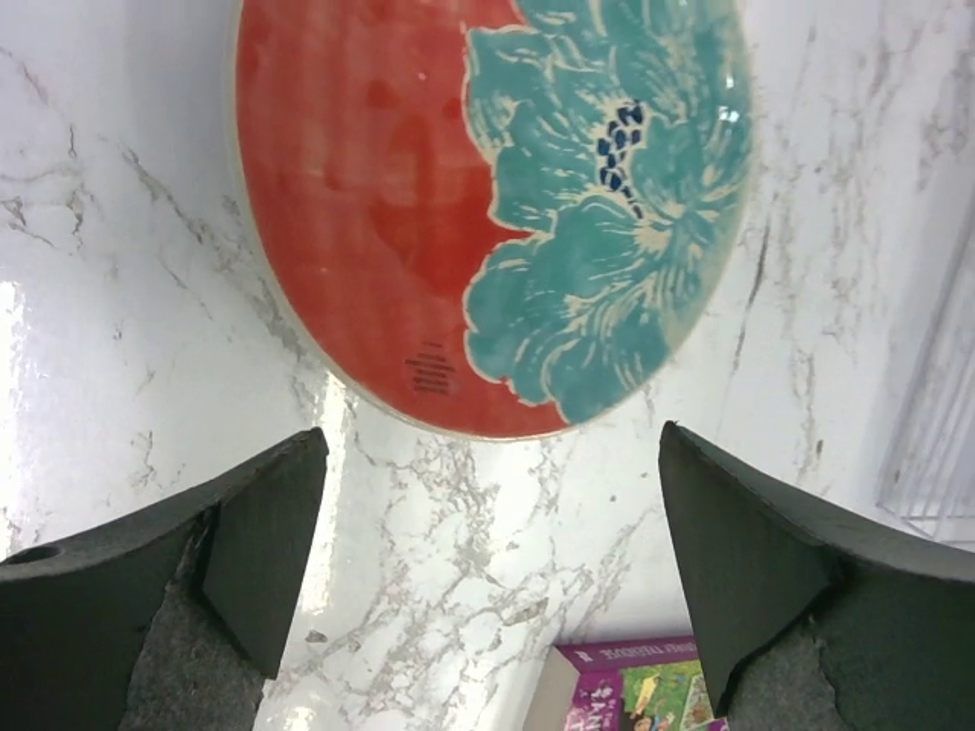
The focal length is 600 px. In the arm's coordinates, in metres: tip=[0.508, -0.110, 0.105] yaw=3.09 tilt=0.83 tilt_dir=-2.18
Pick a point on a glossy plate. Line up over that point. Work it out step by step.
Glossy plate: pixel (498, 186)
Spot straight below the gripper: (398, 391)
Offset right in the image ≈ 0.047 m
Offset up in the image ≈ 0.070 m
Image right, in the arm's axes = (cos(yaw), sin(yaw)) = (cos(3.09), sin(3.09)) = (-0.999, 0.052)
Image up, in the arm's axes = (-sin(yaw), cos(yaw)) = (-0.052, -0.999)
Move = offset right × image right + offset up × image up = 0.047 × (-0.999, 0.052) + 0.070 × (-0.052, -0.999) = (-0.051, -0.067) m
Goal = tip + move = (0.508, -0.110) + (-0.051, -0.067) = (0.457, -0.177) m
Length of the move = √((-0.051)² + (-0.067)²) = 0.084 m
Already lined up (within 0.02 m)? 0.084 ≥ 0.02, so no
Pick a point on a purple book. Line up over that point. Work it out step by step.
Purple book: pixel (642, 684)
Spot straight below the gripper: (398, 391)
Offset right in the image ≈ 0.137 m
Offset up in the image ≈ -0.184 m
Image right, in the arm's axes = (cos(yaw), sin(yaw)) = (cos(3.09), sin(3.09)) = (-0.999, 0.052)
Image up, in the arm's axes = (-sin(yaw), cos(yaw)) = (-0.052, -0.999)
Move = offset right × image right + offset up × image up = 0.137 × (-0.999, 0.052) + (-0.184) × (-0.052, -0.999) = (-0.127, 0.191) m
Goal = tip + move = (0.508, -0.110) + (-0.127, 0.191) = (0.381, 0.081) m
Length of the move = √((-0.127)² + 0.191²) = 0.229 m
Already lined up (within 0.02 m)? 0.229 ≥ 0.02, so no
